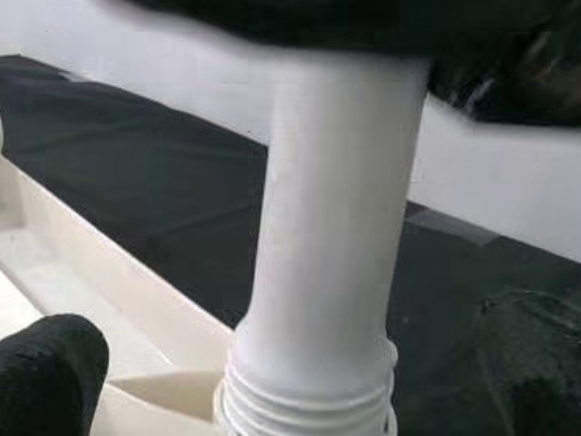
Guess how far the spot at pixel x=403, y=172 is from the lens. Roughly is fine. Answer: 170 millimeters
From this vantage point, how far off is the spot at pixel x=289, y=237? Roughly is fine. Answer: 174 millimeters
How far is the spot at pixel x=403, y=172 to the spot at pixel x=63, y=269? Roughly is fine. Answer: 247 millimeters
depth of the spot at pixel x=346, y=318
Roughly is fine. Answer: 181 millimeters
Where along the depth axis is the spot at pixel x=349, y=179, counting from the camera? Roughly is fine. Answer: 163 millimeters
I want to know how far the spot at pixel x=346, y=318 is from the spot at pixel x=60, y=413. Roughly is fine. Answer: 111 millimeters
